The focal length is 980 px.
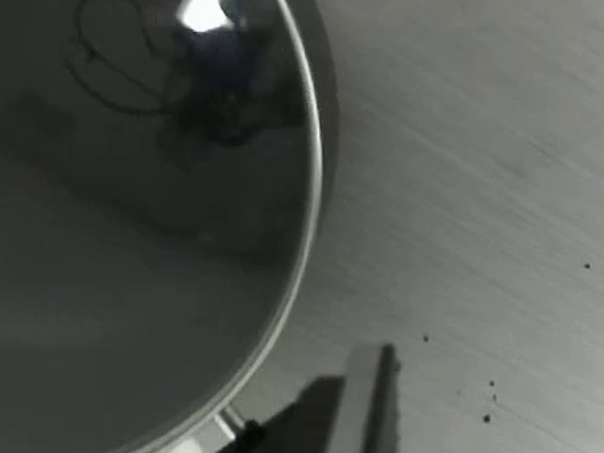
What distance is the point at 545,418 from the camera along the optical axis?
430mm

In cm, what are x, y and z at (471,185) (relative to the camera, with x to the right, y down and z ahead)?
(7.1, -1.8, 41.0)

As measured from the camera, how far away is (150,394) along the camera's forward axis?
349mm

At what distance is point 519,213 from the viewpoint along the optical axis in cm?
40.9

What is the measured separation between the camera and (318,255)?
0.429 meters

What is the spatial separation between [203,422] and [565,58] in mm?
201

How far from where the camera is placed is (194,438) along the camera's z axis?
34.4cm

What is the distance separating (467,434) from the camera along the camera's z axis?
439 mm

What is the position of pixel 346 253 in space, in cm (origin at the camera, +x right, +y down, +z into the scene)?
(2.0, 1.2, 42.6)

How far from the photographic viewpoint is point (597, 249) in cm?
40.7

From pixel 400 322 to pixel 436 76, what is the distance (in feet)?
0.356

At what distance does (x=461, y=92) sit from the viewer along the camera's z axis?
401 mm

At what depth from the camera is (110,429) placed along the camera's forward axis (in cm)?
35.2

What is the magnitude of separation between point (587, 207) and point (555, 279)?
0.035 meters

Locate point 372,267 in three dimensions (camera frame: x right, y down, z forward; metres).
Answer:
(0.031, 0.018, 0.426)
